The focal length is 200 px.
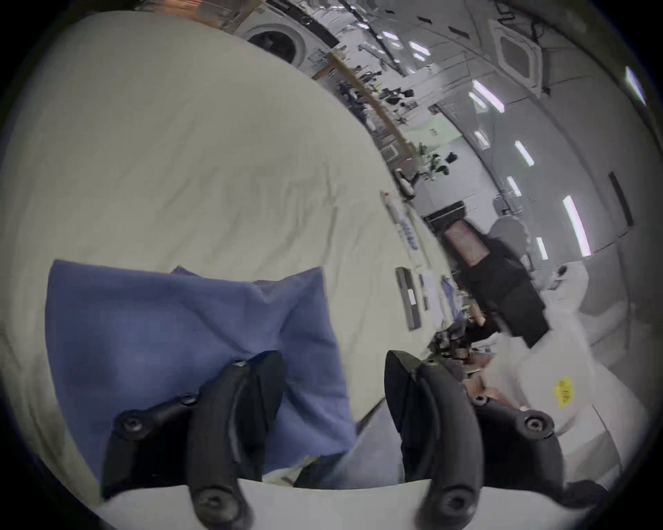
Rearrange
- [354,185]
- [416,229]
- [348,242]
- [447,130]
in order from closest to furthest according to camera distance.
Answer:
[348,242] < [354,185] < [416,229] < [447,130]

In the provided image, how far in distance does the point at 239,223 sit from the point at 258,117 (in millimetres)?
229

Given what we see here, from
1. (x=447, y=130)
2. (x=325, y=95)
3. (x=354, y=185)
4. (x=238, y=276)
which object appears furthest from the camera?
(x=447, y=130)

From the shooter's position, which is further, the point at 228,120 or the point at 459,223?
the point at 228,120

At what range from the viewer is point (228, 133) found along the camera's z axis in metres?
0.204

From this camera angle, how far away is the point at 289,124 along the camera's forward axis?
331 millimetres

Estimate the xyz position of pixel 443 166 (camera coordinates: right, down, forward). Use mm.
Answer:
(2221, -1956, 3181)

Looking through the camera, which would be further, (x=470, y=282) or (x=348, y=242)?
(x=348, y=242)

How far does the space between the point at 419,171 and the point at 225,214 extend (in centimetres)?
428.6

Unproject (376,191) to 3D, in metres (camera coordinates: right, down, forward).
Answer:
(0.145, -0.239, 0.596)

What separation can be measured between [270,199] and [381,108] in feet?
5.701

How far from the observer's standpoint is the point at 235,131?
21.5cm

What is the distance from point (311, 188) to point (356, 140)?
0.531 metres

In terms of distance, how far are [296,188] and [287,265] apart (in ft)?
0.424

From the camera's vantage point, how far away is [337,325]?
0.257m

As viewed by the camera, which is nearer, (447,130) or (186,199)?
(186,199)

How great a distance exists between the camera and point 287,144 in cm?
30.1

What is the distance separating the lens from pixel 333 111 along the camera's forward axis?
0.624 m

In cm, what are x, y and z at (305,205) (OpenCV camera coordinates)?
(-4.0, -8.9, 28.4)

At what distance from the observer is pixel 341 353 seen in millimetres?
245

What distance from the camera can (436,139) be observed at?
3776 millimetres

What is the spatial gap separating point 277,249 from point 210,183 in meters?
0.107

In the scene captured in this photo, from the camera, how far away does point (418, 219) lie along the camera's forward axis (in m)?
1.941
